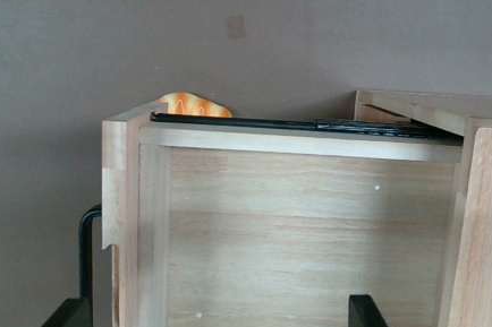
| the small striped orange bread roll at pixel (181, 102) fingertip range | 42.8 centimetres. |
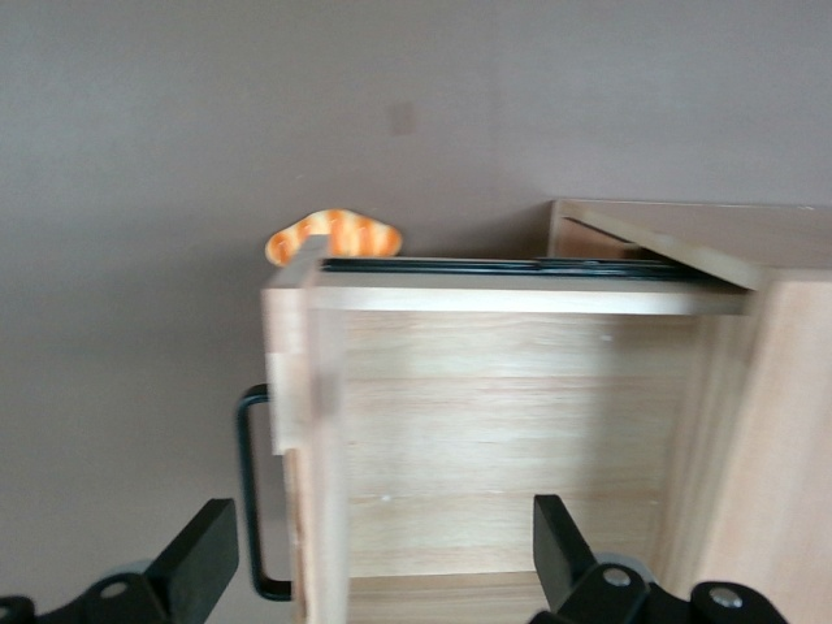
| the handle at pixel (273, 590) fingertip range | 26.2 centimetres. |
